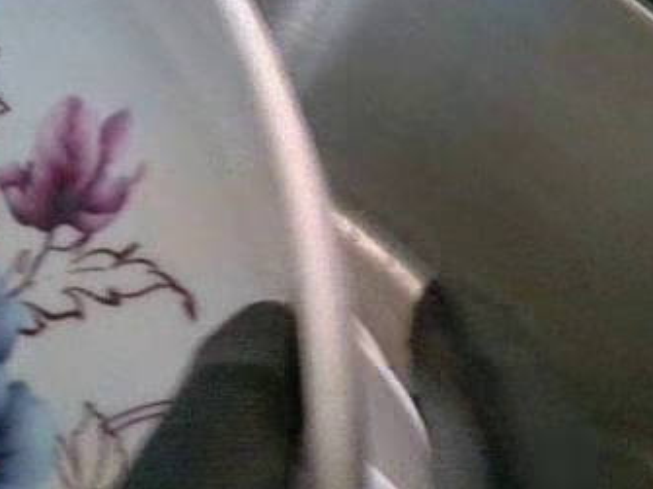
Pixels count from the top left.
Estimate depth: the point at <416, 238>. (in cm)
33.2 cm

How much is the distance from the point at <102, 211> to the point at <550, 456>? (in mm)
83 mm

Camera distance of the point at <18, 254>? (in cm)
13.2 cm

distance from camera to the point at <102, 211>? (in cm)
12.4 cm

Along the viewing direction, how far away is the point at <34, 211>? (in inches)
5.2 in

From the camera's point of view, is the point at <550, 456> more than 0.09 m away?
No

